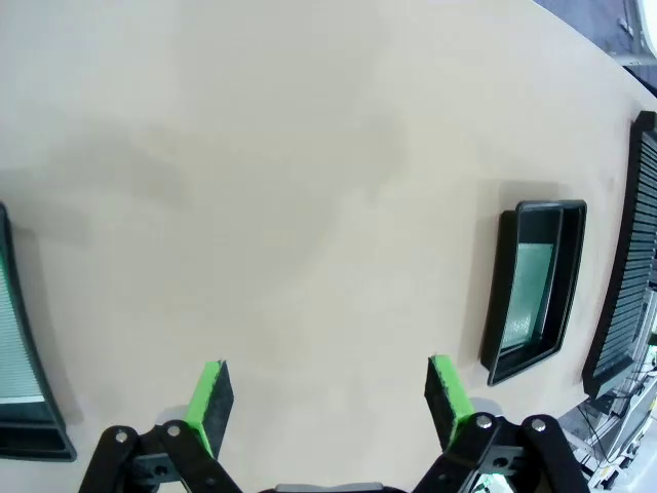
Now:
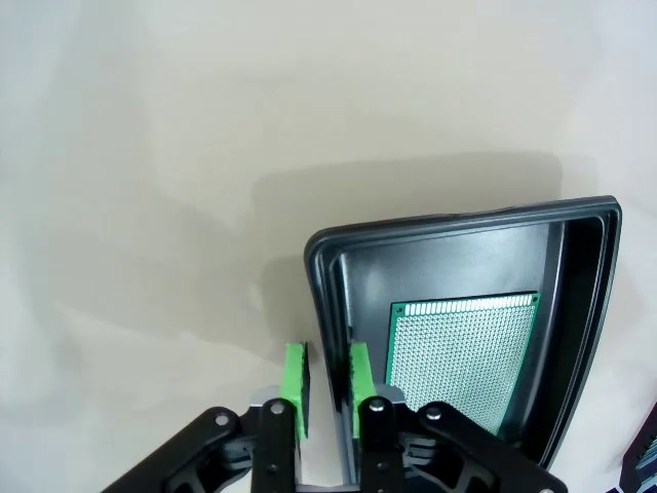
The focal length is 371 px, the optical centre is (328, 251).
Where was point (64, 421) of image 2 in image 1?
[321, 348]
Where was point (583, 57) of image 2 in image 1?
[571, 141]
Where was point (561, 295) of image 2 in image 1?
[560, 245]
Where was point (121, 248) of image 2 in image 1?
[423, 207]
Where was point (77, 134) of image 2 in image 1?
[414, 141]
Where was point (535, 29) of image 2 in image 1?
[558, 130]
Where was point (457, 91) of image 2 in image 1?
[535, 155]
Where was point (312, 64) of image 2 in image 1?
[501, 138]
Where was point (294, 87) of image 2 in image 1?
[495, 146]
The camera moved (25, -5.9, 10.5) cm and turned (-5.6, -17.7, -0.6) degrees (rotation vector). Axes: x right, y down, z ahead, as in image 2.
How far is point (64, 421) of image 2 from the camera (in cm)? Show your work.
Match in image 1: (321, 348)
Lens distortion: too large to triangulate
Depth ≈ 17.5 cm
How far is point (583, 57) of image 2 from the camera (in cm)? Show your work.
Match in image 1: (571, 141)
Lens distortion: too large to triangulate
Depth ≈ 13.1 cm
